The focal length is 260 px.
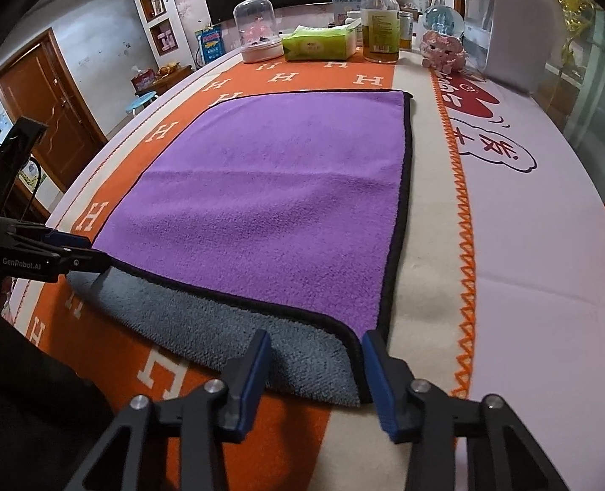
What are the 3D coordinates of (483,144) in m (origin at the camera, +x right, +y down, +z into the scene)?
(0.203, -0.122, 0.227)

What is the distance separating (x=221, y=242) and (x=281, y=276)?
56 millimetres

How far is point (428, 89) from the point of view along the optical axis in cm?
31.5

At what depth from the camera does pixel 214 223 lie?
19.1 cm

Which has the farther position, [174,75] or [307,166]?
[174,75]

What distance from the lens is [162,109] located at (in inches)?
16.70

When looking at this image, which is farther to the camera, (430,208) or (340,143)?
(340,143)

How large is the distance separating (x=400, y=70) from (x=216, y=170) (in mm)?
384

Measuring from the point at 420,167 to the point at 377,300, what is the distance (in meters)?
0.14

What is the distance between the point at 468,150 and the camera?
0.726 ft

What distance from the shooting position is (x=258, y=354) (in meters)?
0.10

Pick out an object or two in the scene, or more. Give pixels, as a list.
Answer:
- white appliance (513, 34)
- green tissue pack (319, 41)
- pink toy (444, 47)
- glass dome (258, 34)
- bottle (380, 25)

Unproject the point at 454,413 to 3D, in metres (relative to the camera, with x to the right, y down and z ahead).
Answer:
(0.048, 0.053, 0.059)

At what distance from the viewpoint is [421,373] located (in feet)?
0.39

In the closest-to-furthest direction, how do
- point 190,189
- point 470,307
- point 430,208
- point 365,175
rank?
point 470,307
point 430,208
point 365,175
point 190,189

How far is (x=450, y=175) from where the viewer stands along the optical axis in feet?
0.65

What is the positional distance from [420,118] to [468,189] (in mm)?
126

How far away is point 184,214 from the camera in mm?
205
